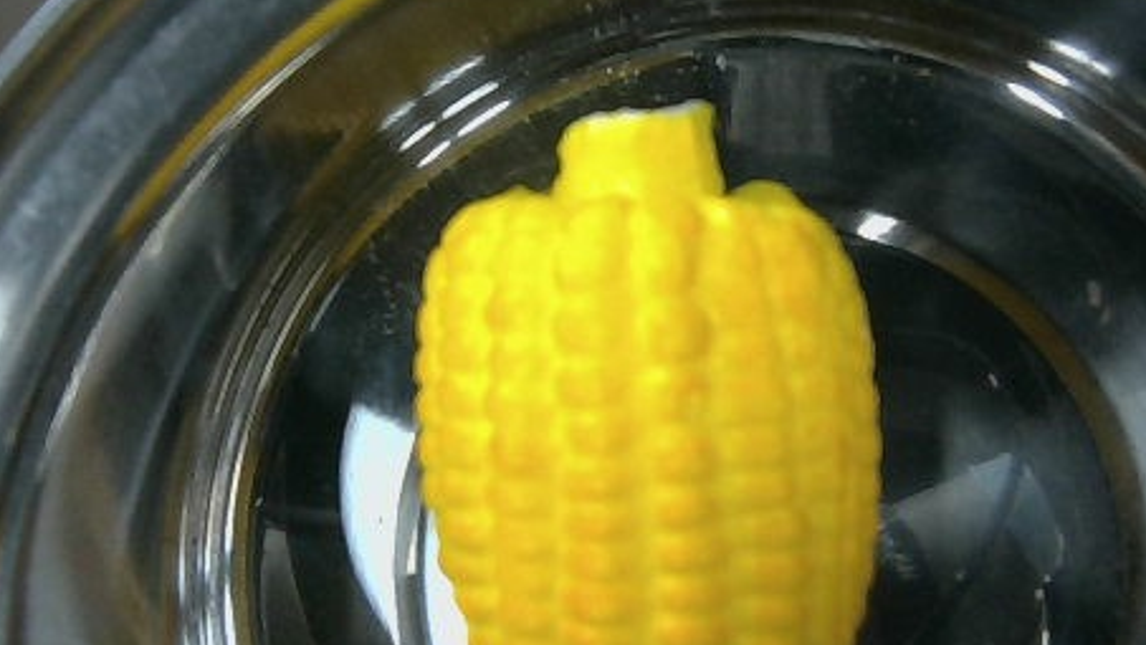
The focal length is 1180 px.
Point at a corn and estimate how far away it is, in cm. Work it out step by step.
Pixel: (646, 357)
Edge pixels: (425, 490), (877, 475)
Size in the image = √((877 - 425)² + (490 - 475)²) = 452 px
True size ≈ 5.0 cm
Depth = focal length × true size / size in the image = 1180 × 5.0 / 452 = 13.1 cm
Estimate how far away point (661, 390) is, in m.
0.119
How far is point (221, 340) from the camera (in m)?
0.182
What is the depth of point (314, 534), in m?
0.212
